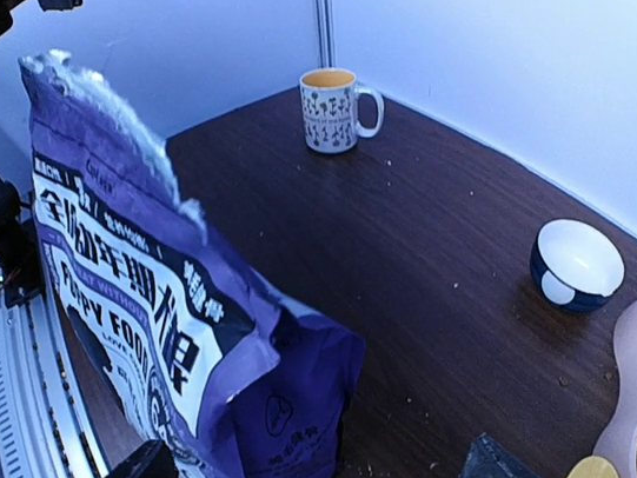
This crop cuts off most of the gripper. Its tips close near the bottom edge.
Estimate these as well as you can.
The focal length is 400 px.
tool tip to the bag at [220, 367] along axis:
4.0 centimeters
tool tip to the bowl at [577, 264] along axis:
30.2 centimeters
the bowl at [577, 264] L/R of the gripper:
right
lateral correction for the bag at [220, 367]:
left
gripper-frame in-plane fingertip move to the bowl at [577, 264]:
right: 31.4 centimeters, down: 9.0 centimeters
